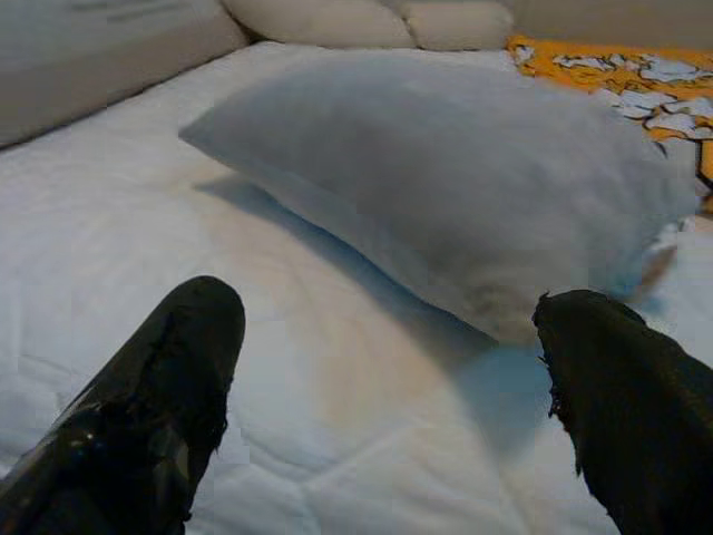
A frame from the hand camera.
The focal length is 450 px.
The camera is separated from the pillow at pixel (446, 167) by 27.6 cm.
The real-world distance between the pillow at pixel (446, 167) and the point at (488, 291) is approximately 8.5 cm.
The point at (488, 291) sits 23.2 cm from the camera.
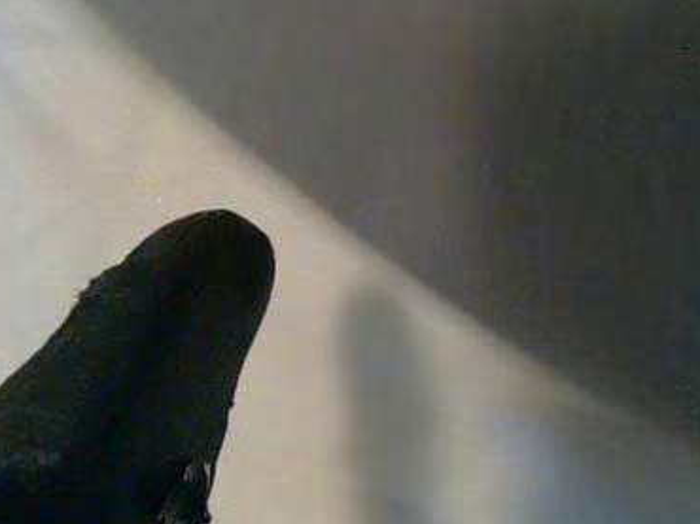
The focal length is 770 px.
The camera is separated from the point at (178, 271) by 8.6 cm.
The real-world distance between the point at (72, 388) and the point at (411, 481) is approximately 9.6 cm.
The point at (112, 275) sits 8.8 cm from the camera.
